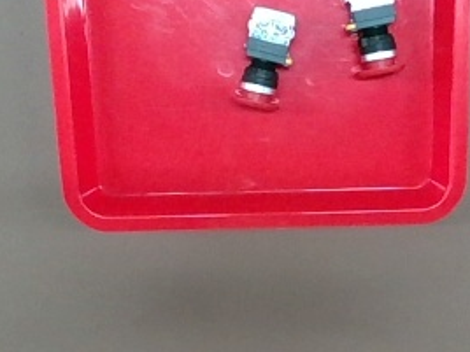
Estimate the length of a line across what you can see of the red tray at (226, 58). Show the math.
Real size ≈ 33.1 cm
Opposite edges: (54, 63), (469, 53)
Size in the image = sqrt((469 - 54)^2 + (63 - 53)^2) = 415 px
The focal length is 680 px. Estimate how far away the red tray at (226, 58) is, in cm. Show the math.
Distance from the camera = focal length * real size / size in the image = 680 * 33.1 / 415 = 54.2 cm
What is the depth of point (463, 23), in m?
0.54
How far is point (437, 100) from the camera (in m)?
0.57
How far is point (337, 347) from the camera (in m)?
0.63
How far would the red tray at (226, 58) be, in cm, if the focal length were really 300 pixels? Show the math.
Distance from the camera = focal length * real size / size in the image = 300 * 33.1 / 415 = 23.9 cm
